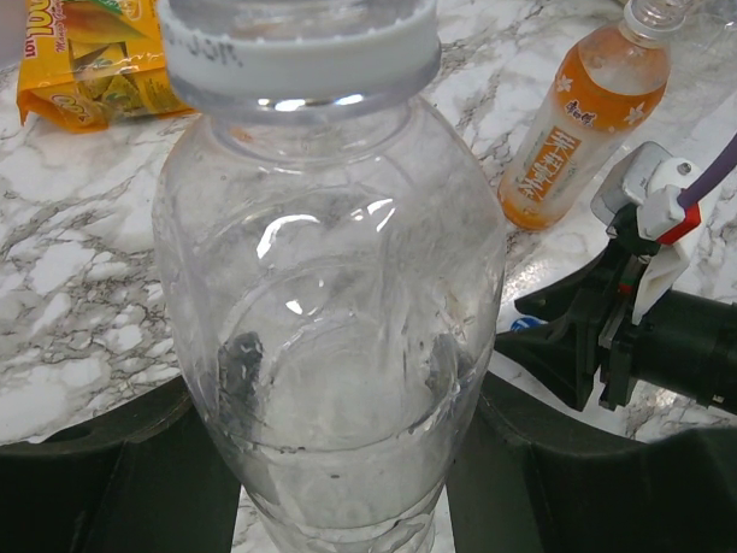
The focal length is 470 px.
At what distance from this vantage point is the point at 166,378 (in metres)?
0.38

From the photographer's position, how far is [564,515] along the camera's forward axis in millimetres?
56

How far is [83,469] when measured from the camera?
54 millimetres

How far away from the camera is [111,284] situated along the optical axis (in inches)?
16.17

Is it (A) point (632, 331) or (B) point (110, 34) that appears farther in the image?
(B) point (110, 34)

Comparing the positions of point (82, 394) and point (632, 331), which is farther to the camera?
point (82, 394)

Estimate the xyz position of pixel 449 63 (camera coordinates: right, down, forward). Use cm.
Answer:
(8.8, -22.9, 51.1)

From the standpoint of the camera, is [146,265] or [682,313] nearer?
[682,313]

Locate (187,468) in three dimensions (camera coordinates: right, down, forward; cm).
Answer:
(-3.3, 3.5, 8.5)

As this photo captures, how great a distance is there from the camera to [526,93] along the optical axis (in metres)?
0.50

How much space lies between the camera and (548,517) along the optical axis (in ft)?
0.19

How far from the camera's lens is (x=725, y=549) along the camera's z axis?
0.03 meters

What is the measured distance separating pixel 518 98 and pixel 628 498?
51.4 cm

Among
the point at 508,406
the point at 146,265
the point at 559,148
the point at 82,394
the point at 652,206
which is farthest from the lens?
the point at 146,265

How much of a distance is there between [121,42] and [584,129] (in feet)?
1.32

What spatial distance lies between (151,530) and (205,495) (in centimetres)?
2.4

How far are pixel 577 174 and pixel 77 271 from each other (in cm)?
42.3

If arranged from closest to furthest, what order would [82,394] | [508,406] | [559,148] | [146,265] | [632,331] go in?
[508,406]
[632,331]
[559,148]
[82,394]
[146,265]

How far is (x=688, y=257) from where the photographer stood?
0.21 metres

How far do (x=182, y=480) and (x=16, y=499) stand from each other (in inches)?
1.47

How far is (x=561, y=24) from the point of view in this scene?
21.07 inches

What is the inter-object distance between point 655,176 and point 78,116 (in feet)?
1.59

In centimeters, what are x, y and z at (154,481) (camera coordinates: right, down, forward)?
(-3.4, 3.2, 7.2)
